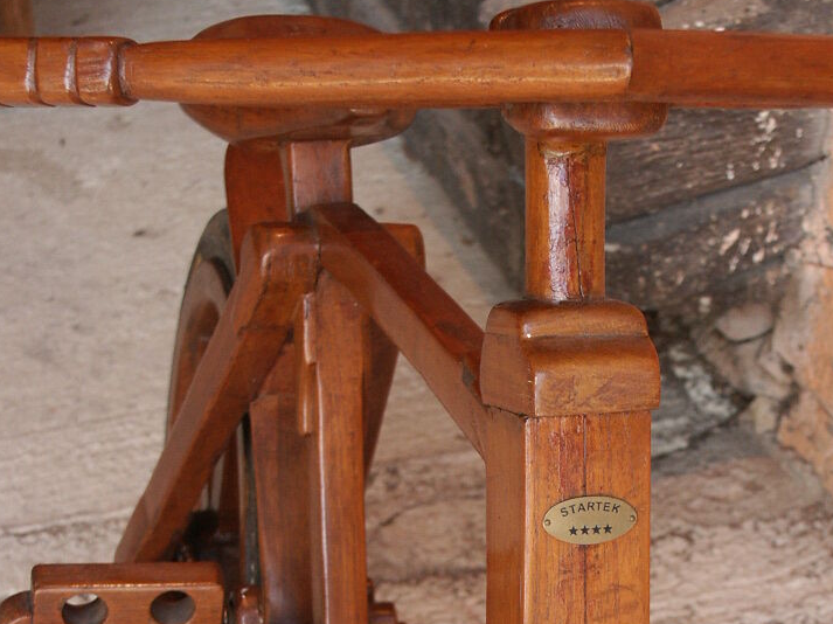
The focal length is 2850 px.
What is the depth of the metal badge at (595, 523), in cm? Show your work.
Endpoints: (542, 522), (637, 518)
True size ≈ 3.9 cm
Apparent size = sqrt((637 - 542)^2 + (522 - 518)^2) = 95 px
Depth = focal length * true size / apparent size = 2850 * 3.9 / 95 = 117.0 cm
